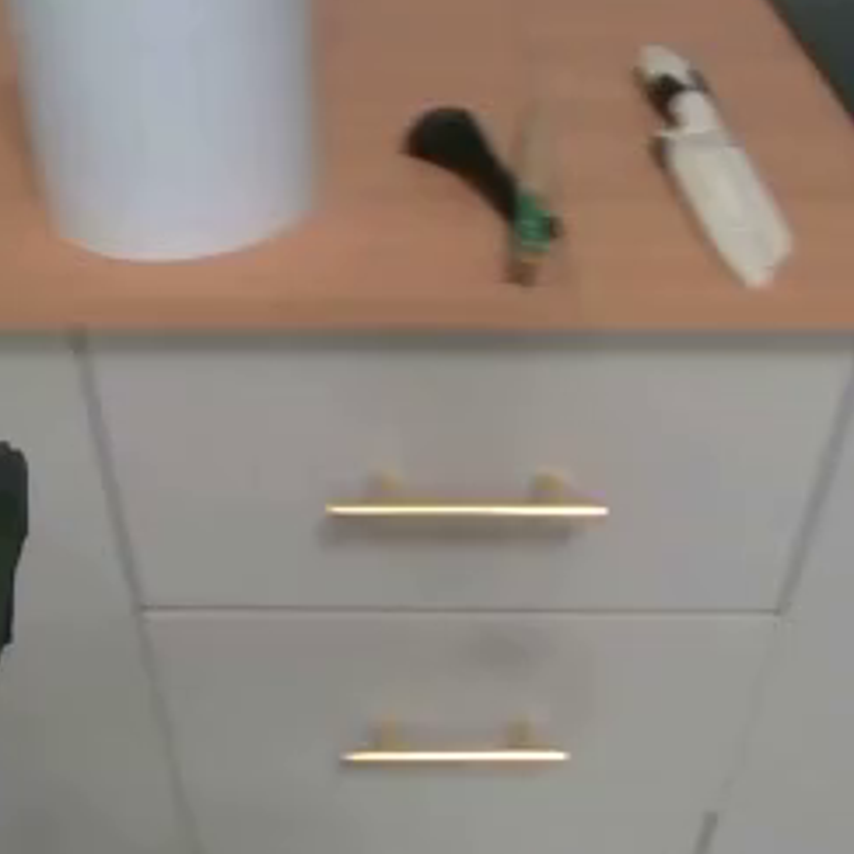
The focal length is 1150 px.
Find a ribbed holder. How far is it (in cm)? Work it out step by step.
Location: (152, 68)
Endpoints: (21, 70), (304, 60)
Apparent span = √((304 - 21)² + (70 - 60)²) = 283 px
Actual span ≈ 12.2 cm
Depth = focal length × actual span / apparent span = 1150 × 12.2 / 283 = 49.6 cm
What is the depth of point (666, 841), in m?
0.843
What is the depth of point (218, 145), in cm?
50.1
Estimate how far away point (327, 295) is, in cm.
51.2
